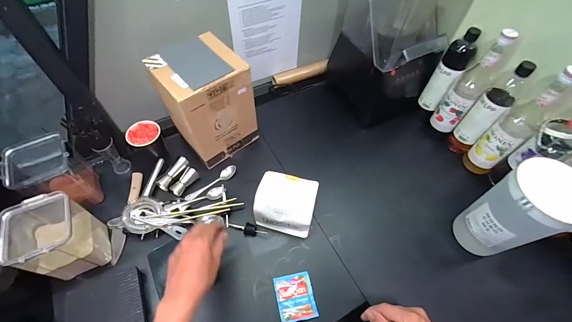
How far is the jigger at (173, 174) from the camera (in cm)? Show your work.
Edges: (185, 157), (159, 188)
Physical span ≈ 10.3 cm
Span in pixels = √((185 - 159)² + (188 - 157)²) = 40 px
Focal length ≈ 270 px
Depth = focal length · physical span / span in pixels = 270 · 10.3 / 40 = 69.5 cm
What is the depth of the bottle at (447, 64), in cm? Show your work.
Edges: (479, 28), (420, 106)
Physical span ≈ 26.1 cm
Span in pixels = √((479 - 420)² + (106 - 28)²) = 98 px
Depth = focal length · physical span / span in pixels = 270 · 26.1 / 98 = 71.9 cm
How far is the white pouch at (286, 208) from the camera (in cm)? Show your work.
Edges: (254, 196), (313, 210)
Physical span ≈ 14.3 cm
Span in pixels = √((313 - 254)² + (210 - 196)²) = 61 px
Depth = focal length · physical span / span in pixels = 270 · 14.3 / 61 = 63.3 cm
